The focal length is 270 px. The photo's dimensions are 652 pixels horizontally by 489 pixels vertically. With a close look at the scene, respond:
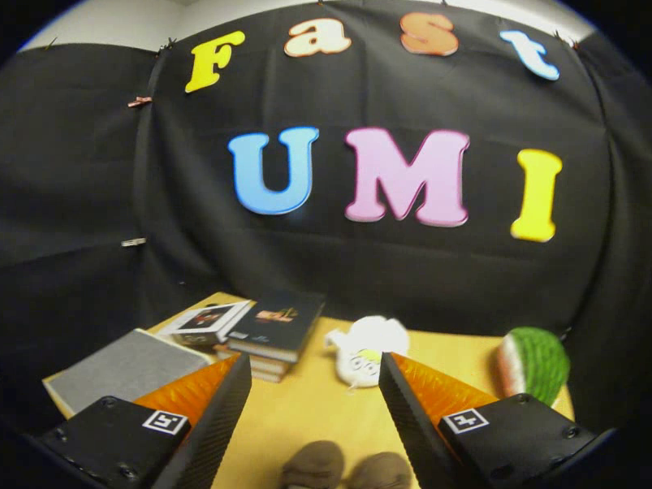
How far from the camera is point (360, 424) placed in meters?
0.377

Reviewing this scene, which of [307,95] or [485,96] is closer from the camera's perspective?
[485,96]

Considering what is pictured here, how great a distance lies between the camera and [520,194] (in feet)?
2.046

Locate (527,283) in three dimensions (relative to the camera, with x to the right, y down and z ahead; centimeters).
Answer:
(65.0, 13.9, 67.3)

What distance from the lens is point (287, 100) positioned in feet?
2.476

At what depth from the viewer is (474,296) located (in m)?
0.738

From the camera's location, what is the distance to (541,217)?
0.616 meters

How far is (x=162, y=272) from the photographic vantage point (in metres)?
1.073

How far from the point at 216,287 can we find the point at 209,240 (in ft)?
0.782

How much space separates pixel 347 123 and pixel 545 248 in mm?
763

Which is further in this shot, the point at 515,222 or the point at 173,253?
the point at 173,253

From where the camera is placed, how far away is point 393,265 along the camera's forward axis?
79.8 cm

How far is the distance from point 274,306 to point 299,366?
0.604 feet

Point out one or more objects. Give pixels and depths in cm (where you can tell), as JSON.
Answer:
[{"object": "white plush toy", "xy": [367, 352], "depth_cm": 48.9}, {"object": "storage box", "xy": [125, 370]}, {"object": "green watermelon-slice cushion", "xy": [538, 362]}, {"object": "wooden table", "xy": [315, 409], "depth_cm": 42.4}]

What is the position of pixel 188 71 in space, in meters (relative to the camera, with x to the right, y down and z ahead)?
(-0.614, -0.902, 0.829)

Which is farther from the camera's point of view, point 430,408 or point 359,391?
point 359,391

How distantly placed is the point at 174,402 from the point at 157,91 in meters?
1.462

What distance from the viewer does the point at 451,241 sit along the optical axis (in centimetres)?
72.7
